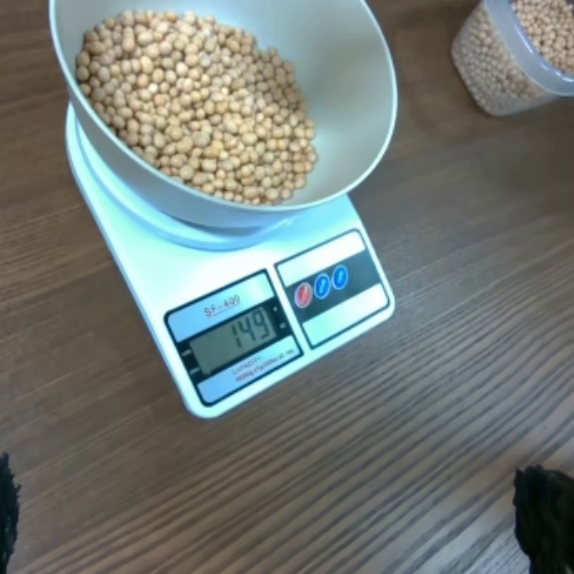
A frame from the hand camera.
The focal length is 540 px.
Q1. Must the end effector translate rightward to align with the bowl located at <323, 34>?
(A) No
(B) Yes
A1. B

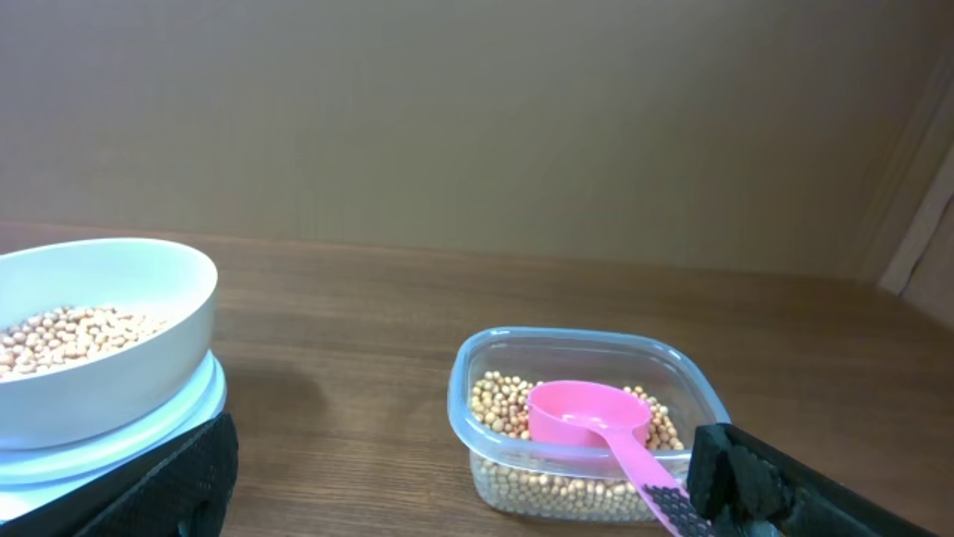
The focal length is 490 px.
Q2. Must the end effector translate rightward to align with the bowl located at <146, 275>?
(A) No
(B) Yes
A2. A

